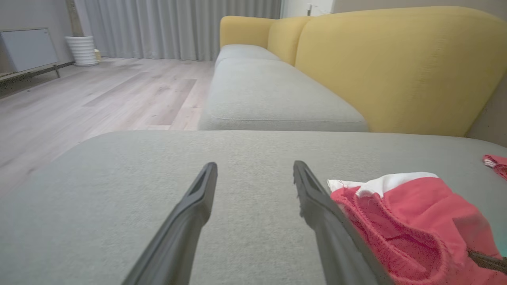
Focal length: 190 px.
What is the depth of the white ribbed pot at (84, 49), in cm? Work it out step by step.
True size ≈ 29.5 cm
Opposite edges: (71, 52), (94, 47)
Size in pixels = √((94 − 71)² + (52 − 47)²) = 24 px
Distance = focal length × true size ÷ size in pixels = 190 × 29.5 ÷ 24 = 233.5 cm
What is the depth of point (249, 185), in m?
0.264
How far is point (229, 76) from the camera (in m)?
0.891
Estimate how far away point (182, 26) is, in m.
3.124
